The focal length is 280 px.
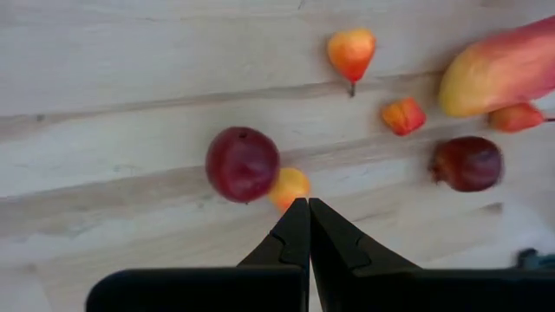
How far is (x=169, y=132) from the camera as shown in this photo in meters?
0.190

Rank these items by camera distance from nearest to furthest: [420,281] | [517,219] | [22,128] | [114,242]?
1. [420,281]
2. [22,128]
3. [114,242]
4. [517,219]

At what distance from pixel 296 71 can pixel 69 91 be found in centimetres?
14.5

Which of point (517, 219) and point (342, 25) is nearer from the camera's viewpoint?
point (342, 25)

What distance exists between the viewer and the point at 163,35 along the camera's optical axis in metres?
0.174

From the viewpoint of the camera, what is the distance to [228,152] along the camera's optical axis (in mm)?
165

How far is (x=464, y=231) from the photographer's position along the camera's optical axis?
292 mm

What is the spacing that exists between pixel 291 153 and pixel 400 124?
8.5cm

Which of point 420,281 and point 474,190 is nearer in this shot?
point 420,281

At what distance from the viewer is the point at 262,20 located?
7.34 inches

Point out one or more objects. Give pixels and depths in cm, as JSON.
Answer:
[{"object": "dark red ball", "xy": [243, 163], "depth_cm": 16.5}, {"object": "long orange-red fruit", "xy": [499, 67], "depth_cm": 19.4}]

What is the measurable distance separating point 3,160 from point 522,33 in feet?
1.169

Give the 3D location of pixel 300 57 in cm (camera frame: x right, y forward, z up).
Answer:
(1.5, 20.0, 7.2)

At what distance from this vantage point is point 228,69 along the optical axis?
7.44 inches

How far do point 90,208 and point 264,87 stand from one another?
14.6 centimetres

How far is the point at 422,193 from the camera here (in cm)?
26.3

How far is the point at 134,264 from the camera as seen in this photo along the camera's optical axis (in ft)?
0.683

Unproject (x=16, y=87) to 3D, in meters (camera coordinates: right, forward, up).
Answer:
(-0.154, 0.162, 0.041)
